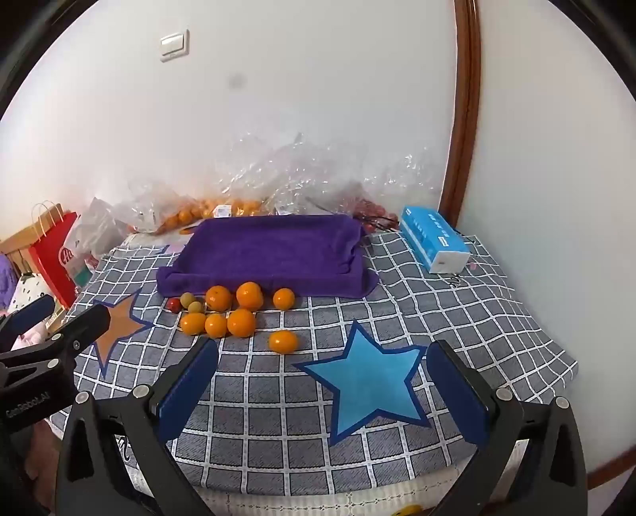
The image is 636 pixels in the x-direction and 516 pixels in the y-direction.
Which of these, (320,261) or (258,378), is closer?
(258,378)

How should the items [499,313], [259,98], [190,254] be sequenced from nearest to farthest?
[499,313] → [190,254] → [259,98]

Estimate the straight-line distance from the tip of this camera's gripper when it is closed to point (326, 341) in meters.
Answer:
0.198

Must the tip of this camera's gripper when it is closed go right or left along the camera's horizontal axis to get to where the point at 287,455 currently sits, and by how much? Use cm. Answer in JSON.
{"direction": "left", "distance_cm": 3.8}

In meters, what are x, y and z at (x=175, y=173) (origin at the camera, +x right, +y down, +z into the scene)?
(-0.425, -0.281, 0.577)

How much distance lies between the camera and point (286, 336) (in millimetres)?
295

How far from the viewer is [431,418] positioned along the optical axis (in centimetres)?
22.5

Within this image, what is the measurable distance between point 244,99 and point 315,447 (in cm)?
70.4

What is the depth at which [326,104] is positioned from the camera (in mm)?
518

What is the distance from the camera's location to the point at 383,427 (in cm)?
22.3

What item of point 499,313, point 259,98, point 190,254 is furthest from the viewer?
point 259,98

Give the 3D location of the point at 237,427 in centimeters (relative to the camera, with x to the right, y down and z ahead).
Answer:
(-9.3, 17.4, 21.8)

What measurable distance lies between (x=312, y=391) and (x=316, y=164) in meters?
0.491

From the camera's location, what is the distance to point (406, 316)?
0.345 metres

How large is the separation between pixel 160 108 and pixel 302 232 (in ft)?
1.792

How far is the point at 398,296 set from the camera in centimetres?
37.9

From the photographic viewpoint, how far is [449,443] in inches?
7.72

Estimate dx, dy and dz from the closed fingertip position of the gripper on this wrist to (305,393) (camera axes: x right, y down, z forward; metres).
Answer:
(-0.020, 0.104, 0.125)

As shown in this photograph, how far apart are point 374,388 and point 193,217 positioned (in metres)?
0.596

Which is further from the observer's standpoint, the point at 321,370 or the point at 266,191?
the point at 266,191

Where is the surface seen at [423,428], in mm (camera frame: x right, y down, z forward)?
(114, 178, 217)

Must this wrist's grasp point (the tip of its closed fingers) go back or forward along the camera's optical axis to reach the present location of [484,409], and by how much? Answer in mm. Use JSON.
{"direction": "back", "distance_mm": 75}

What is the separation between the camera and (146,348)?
0.277 metres

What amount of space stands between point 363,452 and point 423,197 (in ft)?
1.972

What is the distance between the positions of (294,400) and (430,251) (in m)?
0.332

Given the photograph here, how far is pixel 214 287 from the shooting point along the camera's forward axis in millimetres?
353

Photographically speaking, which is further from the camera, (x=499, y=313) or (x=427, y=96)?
(x=427, y=96)
